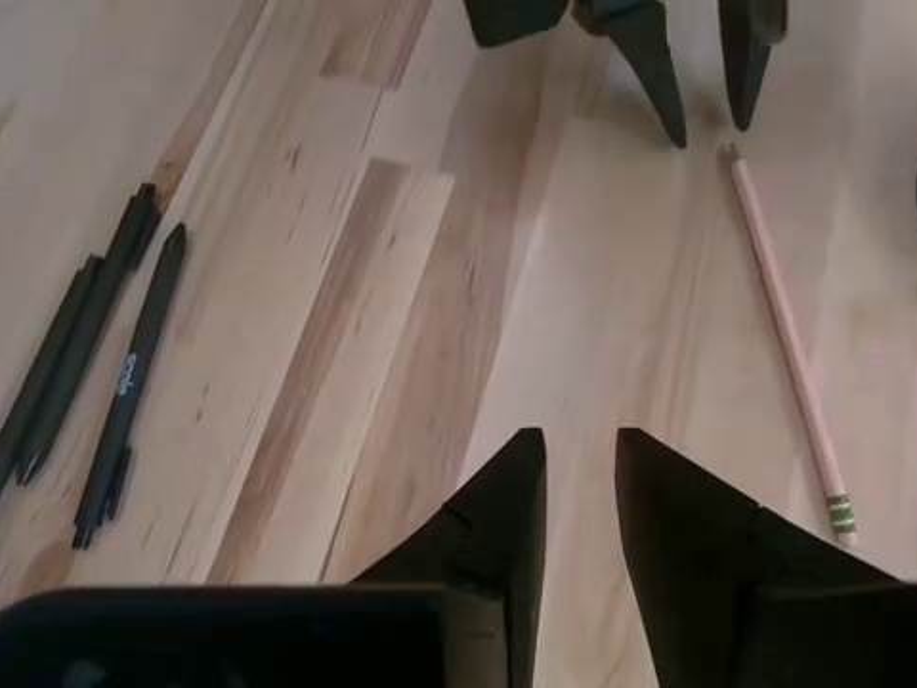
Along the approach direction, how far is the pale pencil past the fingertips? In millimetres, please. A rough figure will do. It's 194 mm.
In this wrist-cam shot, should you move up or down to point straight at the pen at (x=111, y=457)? Camera frame says down.
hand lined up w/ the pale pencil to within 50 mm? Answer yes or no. no
